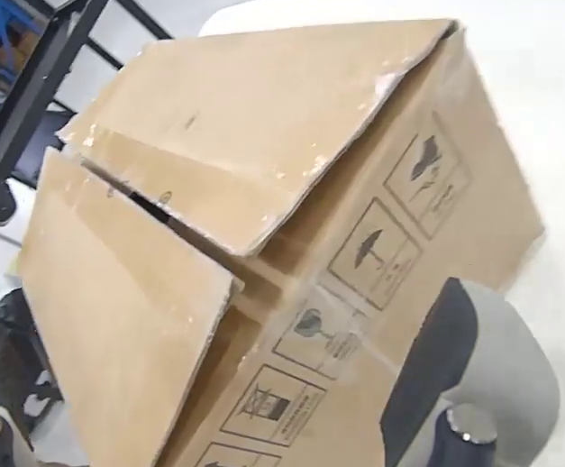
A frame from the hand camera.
What depth does the camera see the spot at pixel x=539, y=119 at? 30.5 centimeters
How far off is the spot at pixel x=241, y=361 from whoever took this picture? 15.7 centimeters
the depth at the spot at pixel x=335, y=314? 17.7 centimeters
